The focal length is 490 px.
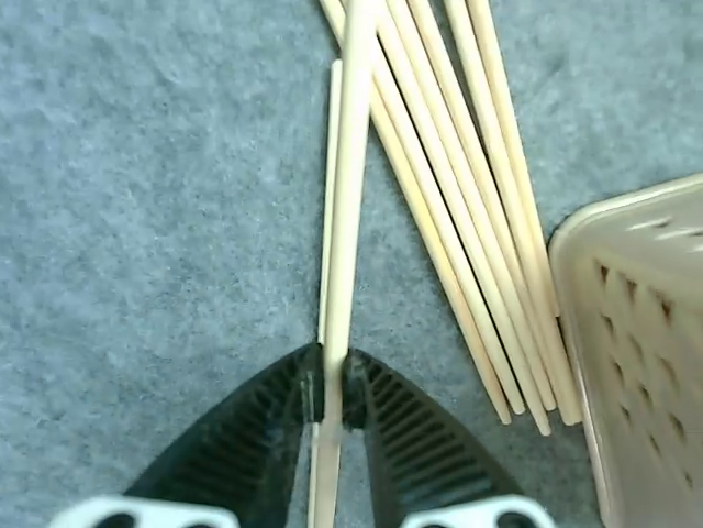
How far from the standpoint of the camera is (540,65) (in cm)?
16.1

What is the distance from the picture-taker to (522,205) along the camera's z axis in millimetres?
168

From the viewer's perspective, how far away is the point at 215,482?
3.19 inches

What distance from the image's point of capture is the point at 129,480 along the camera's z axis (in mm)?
194

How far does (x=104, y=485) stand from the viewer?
0.194 m

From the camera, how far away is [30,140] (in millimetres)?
162

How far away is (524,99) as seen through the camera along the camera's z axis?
0.163 meters

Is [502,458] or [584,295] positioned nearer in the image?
[584,295]

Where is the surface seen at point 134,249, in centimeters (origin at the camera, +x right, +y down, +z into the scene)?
(-7.9, -0.5, 17.1)

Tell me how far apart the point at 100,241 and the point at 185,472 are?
0.375ft

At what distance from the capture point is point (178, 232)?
0.170m

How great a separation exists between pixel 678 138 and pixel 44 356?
0.235 m

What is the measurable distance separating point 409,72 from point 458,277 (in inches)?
2.76

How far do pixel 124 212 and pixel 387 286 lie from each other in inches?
3.67

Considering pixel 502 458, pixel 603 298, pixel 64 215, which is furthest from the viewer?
pixel 502 458

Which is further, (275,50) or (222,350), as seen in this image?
(222,350)

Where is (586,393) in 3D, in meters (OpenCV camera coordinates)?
(0.082, 0.047, 0.183)

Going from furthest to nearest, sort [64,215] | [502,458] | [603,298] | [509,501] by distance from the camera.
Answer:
[502,458] > [64,215] > [603,298] > [509,501]

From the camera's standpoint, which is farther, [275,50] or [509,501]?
[275,50]

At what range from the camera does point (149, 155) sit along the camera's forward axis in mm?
164

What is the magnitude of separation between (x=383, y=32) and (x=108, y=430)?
172 millimetres

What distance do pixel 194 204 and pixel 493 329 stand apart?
113mm

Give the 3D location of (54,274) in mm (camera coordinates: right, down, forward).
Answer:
(-108, 3, 172)
